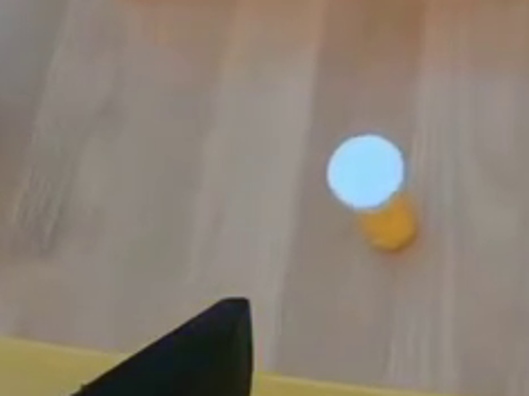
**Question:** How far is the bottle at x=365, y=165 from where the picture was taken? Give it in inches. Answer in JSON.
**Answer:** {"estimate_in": 9.8}

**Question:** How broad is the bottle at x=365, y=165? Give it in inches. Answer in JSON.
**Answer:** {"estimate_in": 0.8}

